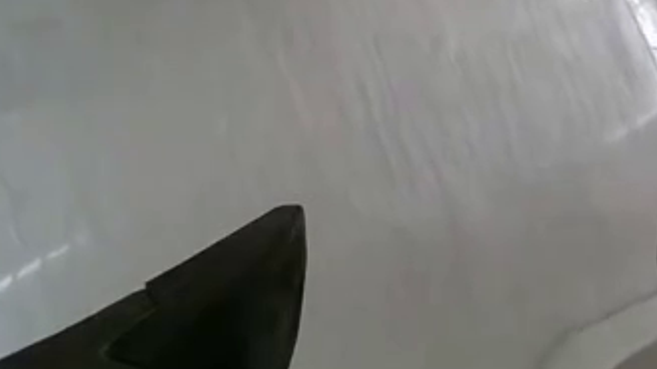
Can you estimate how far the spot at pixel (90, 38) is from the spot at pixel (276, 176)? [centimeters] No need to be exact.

9

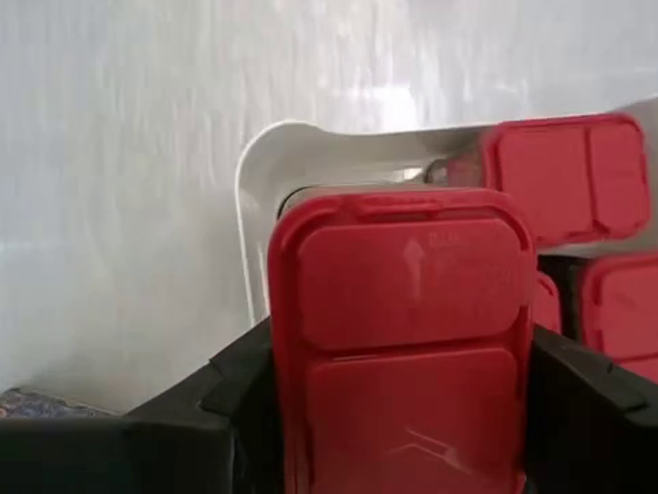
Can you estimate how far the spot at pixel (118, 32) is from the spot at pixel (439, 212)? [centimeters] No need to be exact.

22

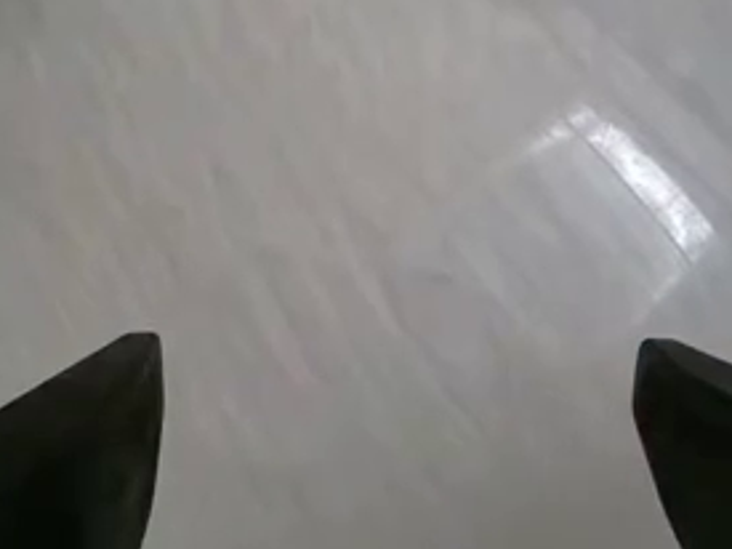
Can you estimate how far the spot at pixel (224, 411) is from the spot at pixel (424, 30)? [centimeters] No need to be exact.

12

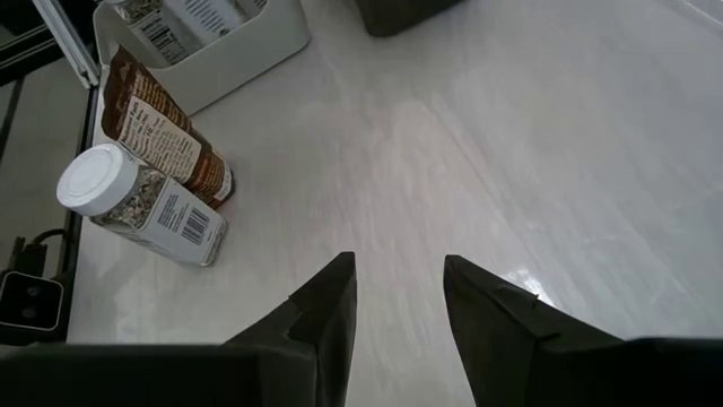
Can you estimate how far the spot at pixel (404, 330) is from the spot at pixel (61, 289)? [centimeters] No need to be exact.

29

